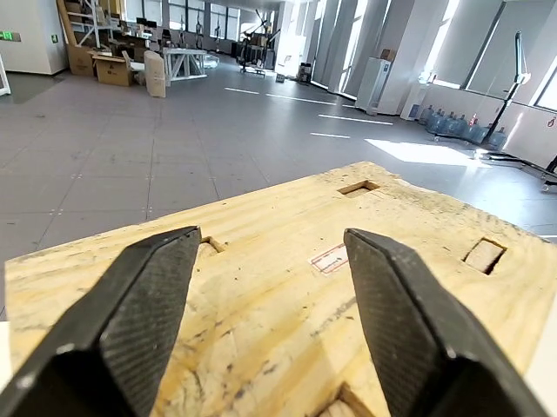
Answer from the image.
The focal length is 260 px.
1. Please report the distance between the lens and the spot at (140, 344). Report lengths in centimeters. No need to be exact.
6 centimeters
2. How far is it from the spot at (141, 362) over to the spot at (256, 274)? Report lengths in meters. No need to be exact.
0.08 meters
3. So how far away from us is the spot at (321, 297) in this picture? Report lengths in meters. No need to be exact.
0.13 meters
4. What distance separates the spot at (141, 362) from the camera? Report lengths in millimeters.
60 millimeters
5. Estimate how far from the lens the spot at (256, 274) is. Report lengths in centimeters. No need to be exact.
14 centimeters
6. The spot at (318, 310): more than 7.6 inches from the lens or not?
No
